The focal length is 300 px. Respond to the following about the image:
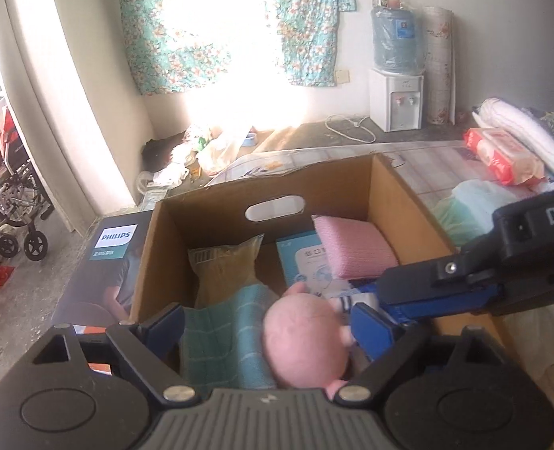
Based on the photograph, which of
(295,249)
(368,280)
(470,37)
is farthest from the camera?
(470,37)

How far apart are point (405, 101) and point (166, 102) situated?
142.7 centimetres

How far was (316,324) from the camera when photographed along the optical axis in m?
0.24

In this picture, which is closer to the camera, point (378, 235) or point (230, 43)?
point (378, 235)

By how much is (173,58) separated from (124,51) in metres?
0.33

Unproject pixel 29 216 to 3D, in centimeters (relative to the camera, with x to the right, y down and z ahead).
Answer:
(-142.6, -6.6, 128.0)

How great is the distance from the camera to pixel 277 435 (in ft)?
0.15

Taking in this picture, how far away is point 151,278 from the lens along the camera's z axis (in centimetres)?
26.8

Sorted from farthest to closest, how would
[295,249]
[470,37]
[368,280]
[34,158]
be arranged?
[470,37], [34,158], [295,249], [368,280]

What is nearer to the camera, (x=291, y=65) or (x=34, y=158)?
(x=34, y=158)

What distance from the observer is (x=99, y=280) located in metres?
0.49

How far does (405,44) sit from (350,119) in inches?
24.99

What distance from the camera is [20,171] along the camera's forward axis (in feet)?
3.80

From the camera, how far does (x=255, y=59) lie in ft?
5.03

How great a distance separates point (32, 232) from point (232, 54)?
1.48m

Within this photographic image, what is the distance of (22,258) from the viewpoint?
4.168ft

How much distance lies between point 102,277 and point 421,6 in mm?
1990

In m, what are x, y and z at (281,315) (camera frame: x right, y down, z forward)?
(0.004, 0.080, 0.258)

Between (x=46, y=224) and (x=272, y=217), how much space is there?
1.83 m

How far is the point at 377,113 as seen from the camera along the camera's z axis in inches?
66.13

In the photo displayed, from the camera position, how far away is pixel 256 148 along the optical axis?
1682mm

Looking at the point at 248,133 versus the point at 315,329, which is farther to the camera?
the point at 248,133

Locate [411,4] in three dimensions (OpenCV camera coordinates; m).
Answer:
(0.798, -1.298, 1.259)
